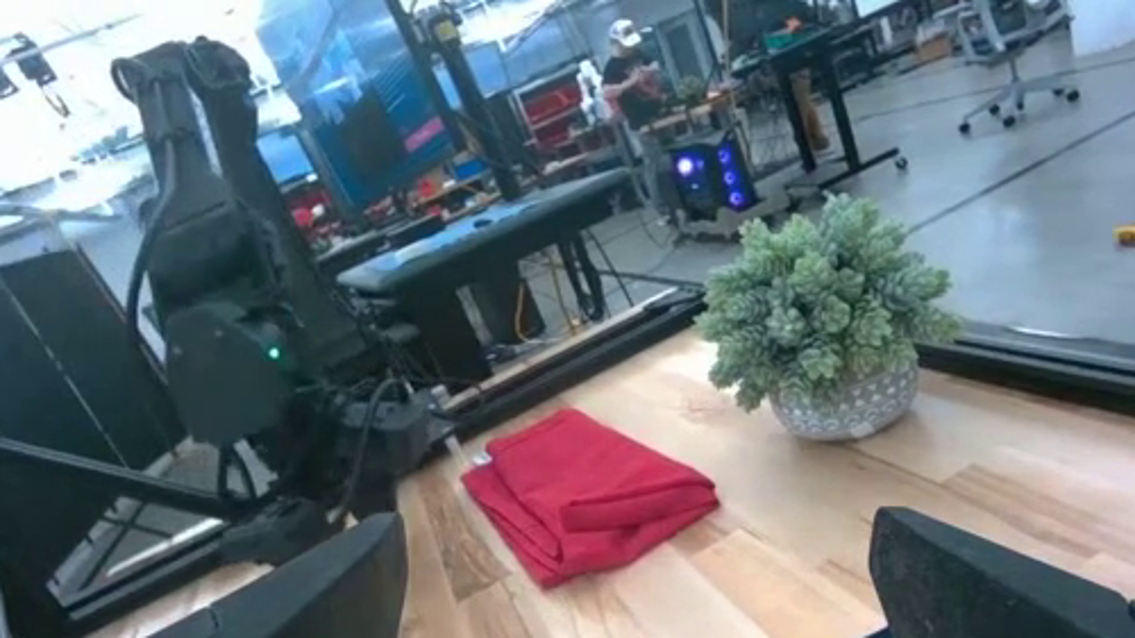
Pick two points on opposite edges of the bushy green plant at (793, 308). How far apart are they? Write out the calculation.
True span ≈ 13.0 cm
Edges: (707, 336), (930, 266)
Apparent span = √((930 − 707)² + (336 − 266)²) = 234 px
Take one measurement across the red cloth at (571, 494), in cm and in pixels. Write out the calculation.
True span ≈ 12.4 cm
Edges: (503, 538), (645, 448)
Apparent span = √((645 − 503)² + (538 − 448)²) = 168 px
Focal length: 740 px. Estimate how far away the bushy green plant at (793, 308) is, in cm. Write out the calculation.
Distance from the camera = focal length × true span / apparent span = 740 × 13.0 / 234 = 41.1 cm
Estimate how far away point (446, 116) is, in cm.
99.9
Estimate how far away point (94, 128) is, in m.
4.105
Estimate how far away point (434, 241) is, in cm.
129.3
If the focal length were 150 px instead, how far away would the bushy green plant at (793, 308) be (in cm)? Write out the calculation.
Distance from the camera = focal length × true span / apparent span = 150 × 13.0 / 234 = 8.3 cm
